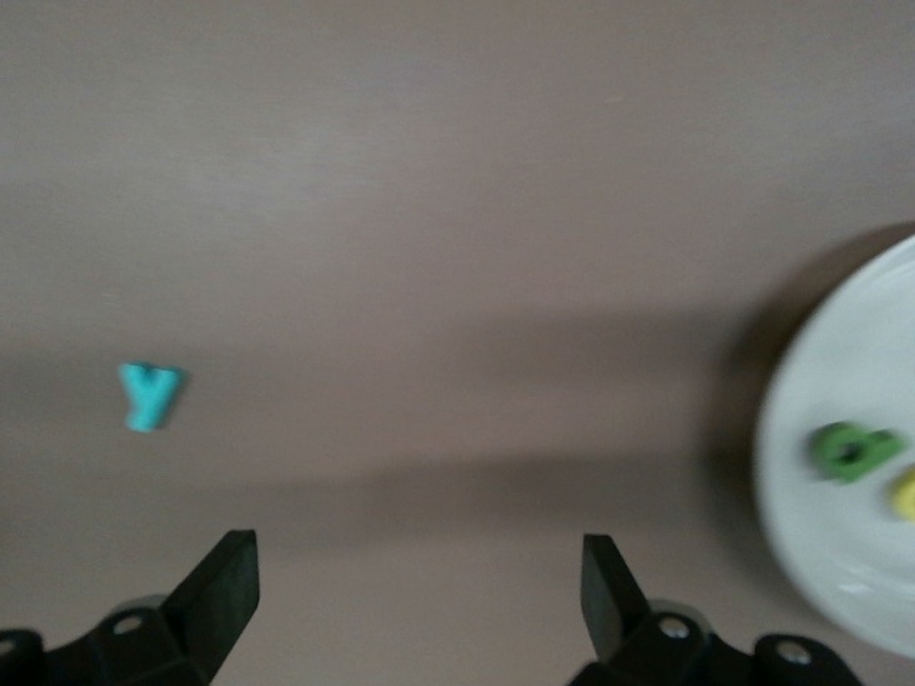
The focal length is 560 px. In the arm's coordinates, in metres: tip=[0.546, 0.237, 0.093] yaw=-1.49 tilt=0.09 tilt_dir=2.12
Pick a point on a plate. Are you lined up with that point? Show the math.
Plate: at (844, 546)
Where the gripper would land: (452, 439)
Error right in the image ≈ 0.181 m
Error up in the image ≈ -0.048 m
Image right, in the arm's axes = (cos(yaw), sin(yaw)) = (cos(-1.49), sin(-1.49)) = (0.081, -0.997)
Image up, in the arm's axes = (-sin(yaw), cos(yaw)) = (0.997, 0.081)
Move = error right × image right + error up × image up = 0.181 × (0.081, -0.997) + (-0.048) × (0.997, 0.081) = (-0.033, -0.184) m
Goal = tip + move = (0.546, 0.237) + (-0.033, -0.184) = (0.513, 0.053) m
Distance to move = √((-0.033)² + (-0.184)²) = 0.187 m
Lined up (within 0.02 m)? 0.187 ≥ 0.02, so no
